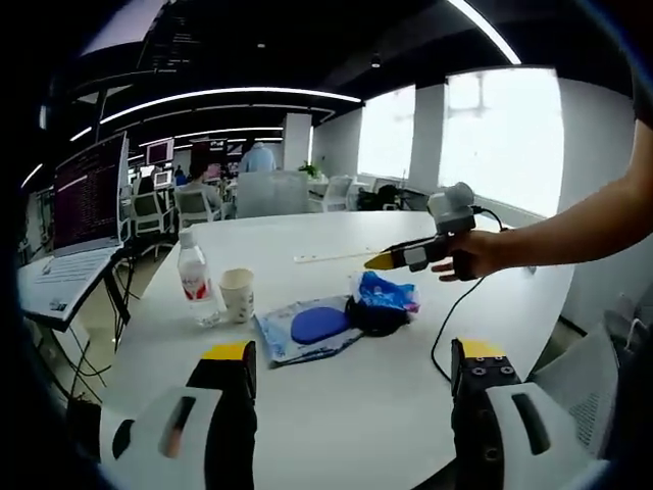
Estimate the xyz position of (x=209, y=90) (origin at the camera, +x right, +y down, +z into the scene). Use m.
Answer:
(-2.512, -2.951, 2.491)

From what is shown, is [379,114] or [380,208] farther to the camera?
[379,114]

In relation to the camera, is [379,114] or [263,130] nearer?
[379,114]

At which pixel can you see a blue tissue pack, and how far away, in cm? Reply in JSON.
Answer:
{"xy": [388, 294], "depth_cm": 41.1}

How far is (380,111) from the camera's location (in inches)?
145.23

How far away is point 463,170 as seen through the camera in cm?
243.8

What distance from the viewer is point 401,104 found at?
3.173 meters

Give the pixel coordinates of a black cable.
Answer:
(443,327)

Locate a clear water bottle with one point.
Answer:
(194, 288)

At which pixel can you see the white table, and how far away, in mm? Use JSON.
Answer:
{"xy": [337, 408], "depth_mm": 220}

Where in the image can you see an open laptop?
[87, 193]

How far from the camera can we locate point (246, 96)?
11.530 ft

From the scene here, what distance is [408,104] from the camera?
9.963ft

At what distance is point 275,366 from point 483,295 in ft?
1.685

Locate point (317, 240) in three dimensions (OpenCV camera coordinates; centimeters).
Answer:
(-10.7, -4.3, 78.2)

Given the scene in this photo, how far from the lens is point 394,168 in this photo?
12.078 ft

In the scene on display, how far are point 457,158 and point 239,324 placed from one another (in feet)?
10.092

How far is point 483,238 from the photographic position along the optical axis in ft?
0.870

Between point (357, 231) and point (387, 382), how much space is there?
28.05 inches

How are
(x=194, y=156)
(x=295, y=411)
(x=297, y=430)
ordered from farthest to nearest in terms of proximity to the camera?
1. (x=194, y=156)
2. (x=295, y=411)
3. (x=297, y=430)

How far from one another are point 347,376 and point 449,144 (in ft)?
10.451

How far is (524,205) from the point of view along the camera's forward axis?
1.748m

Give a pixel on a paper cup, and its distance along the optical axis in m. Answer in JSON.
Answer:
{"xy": [237, 294], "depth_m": 0.320}
